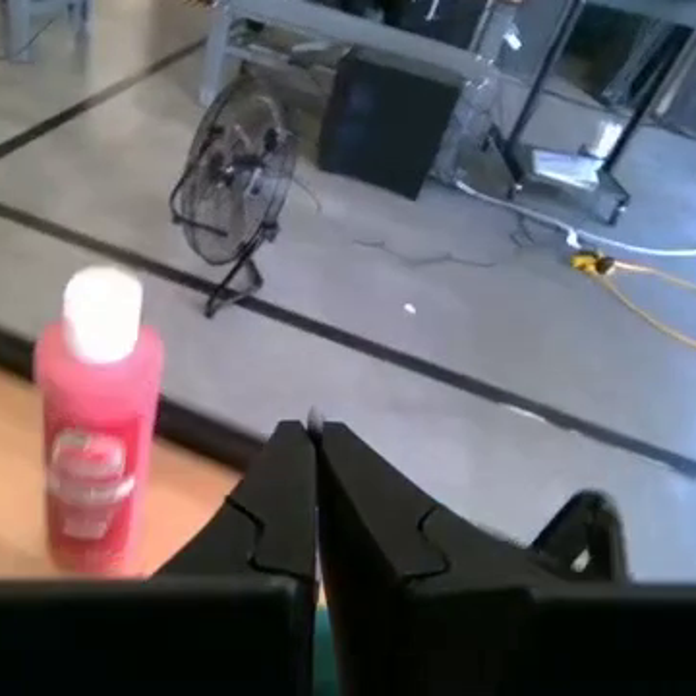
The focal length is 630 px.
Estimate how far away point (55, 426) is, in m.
0.249
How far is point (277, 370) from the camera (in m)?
1.721
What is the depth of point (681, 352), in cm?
223.5
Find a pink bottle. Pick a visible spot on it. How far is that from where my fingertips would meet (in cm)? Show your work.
Where the fingertips would meet: at (318, 450), depth ≈ 10.9 cm
Pink bottle: at (99, 350), depth ≈ 23.3 cm
Ahead = object depth − fingertip depth = 23.3 − 10.9 = 12.4 cm
Right of the fingertips ≈ -6.9 cm
Down from the fingertips ≈ -1.6 cm
Total distance = √(ahead² + right² + down²) = √(12.4² + (-6.9)² + (-1.6)²) = 14.3 cm
